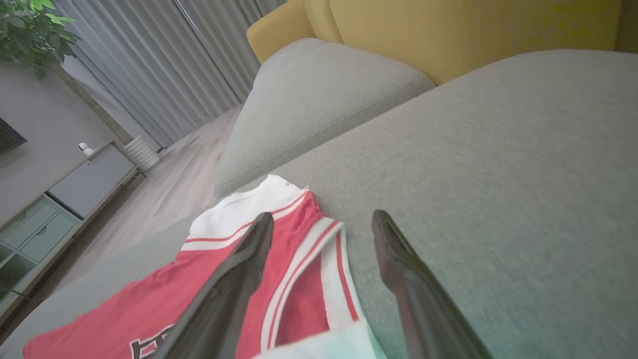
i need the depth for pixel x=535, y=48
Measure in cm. 38.1 cm
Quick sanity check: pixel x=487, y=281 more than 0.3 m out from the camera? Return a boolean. false
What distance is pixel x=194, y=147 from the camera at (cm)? 269.6 cm
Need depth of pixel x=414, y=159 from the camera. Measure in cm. 22.6 cm
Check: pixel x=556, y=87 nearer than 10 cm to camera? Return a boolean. false
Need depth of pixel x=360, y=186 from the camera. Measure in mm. 231 mm
